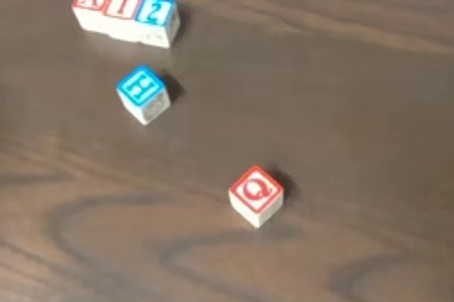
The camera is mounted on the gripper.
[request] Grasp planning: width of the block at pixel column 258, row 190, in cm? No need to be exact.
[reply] 4 cm
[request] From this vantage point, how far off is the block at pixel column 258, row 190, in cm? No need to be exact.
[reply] 43 cm
